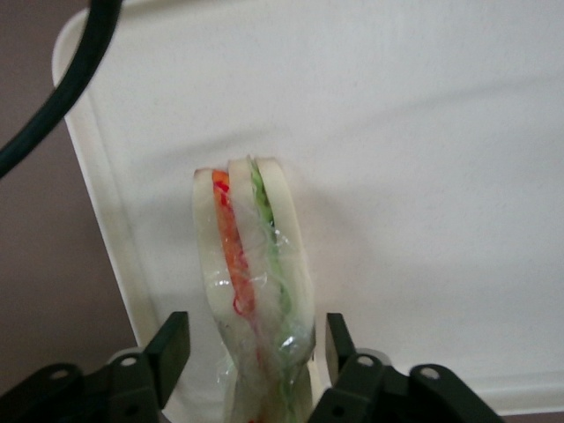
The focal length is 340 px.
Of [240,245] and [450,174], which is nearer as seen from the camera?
[240,245]

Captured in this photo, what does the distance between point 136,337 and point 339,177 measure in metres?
0.173

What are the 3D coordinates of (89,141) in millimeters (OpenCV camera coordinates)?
(-111, -43, 193)

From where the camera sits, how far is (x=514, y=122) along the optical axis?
17.5 centimetres

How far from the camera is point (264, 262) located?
0.158 m

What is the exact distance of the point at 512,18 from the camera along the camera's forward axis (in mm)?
164

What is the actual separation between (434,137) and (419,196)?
3.3 centimetres

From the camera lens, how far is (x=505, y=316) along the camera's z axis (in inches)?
7.92

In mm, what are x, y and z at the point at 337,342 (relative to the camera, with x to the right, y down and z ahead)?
(20, 48, 129)

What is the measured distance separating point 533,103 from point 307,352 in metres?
0.166

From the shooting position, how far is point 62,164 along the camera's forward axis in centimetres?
20.5

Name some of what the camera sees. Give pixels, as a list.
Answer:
- clear-wrapped triangular white-bread sandwich [251,282]

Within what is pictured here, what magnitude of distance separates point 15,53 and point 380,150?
21.0 centimetres

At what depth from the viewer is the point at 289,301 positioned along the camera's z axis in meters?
0.153

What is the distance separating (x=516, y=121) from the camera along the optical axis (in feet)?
0.573

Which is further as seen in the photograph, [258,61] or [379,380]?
[258,61]

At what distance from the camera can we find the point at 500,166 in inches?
7.12

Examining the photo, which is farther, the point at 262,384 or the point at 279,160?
the point at 279,160
